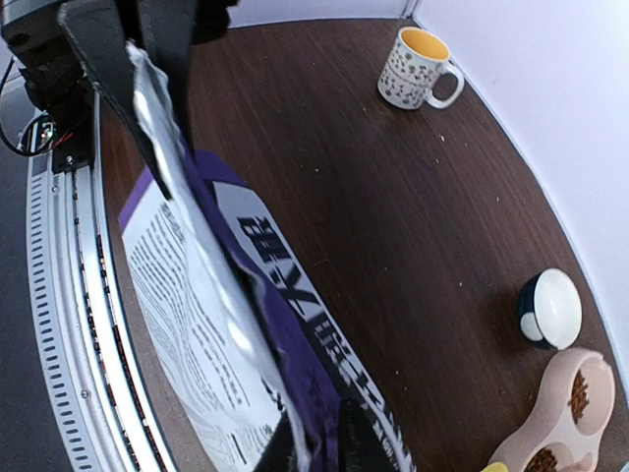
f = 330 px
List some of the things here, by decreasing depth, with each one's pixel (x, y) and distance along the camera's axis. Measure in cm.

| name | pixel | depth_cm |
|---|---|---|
| white mug | [417, 58] | 43.1 |
| dark blue cup | [548, 306] | 40.8 |

